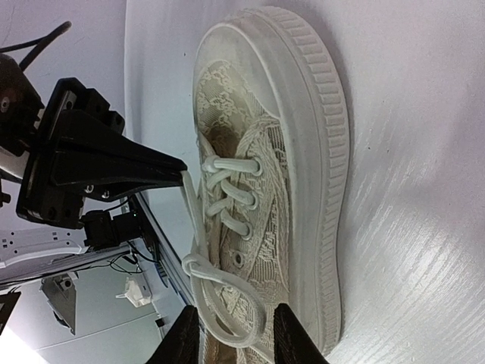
**From this vantage point, how far off is pixel (411, 137)? (Unit: millimeters) Leave out the unit.**
98

**Depth to pixel (106, 330), please. (Unit: millimeters) Leave out the unit.**
1502

**Of pixel (261, 44) and pixel (285, 348), which one is farther from the camera?**
pixel (261, 44)

**How much distance separates the camera from pixel (278, 107)? (Unit: millimeters) Leave out the unit.**
105

**Estimate how far from the lens pixel (436, 94) is. (Unit: millimeters) Leave out the unit.**
83

**Distance of pixel (133, 171) from the lens? (Unit: millimeters) Leave out the unit.**
142

